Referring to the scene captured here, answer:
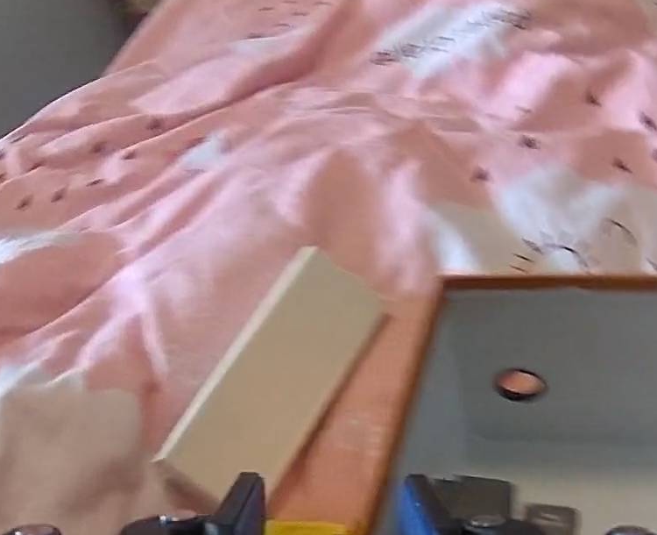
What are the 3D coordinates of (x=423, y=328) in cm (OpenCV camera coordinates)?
(3.8, 2.4, 26.2)

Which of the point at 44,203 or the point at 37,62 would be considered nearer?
the point at 44,203

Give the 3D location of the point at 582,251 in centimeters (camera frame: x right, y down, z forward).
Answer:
(16.5, -1.3, 40.9)

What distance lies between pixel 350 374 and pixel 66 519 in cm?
17.8

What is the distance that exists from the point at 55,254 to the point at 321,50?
41.1cm

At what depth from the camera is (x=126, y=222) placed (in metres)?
0.559

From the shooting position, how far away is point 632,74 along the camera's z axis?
561 millimetres

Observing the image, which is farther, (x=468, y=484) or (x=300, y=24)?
(x=300, y=24)

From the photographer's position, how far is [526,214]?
435mm

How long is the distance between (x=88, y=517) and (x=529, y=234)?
0.322 m

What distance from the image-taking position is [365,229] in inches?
17.35

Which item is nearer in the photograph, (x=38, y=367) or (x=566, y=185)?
(x=38, y=367)

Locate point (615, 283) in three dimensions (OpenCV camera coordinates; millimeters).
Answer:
(120, 5, 258)

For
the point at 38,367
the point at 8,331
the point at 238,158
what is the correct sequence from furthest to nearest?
1. the point at 238,158
2. the point at 8,331
3. the point at 38,367

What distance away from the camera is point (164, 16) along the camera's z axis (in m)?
1.034

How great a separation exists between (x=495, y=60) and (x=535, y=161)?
227 mm

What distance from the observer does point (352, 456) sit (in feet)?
1.122

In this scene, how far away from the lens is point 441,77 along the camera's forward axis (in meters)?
0.667

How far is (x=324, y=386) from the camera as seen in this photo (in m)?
0.362

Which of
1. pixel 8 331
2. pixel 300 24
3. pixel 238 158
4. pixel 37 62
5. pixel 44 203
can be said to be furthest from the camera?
pixel 37 62

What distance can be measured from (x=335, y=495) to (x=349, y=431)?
0.037m

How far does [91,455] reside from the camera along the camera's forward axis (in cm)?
32.8

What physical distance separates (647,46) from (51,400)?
648 mm
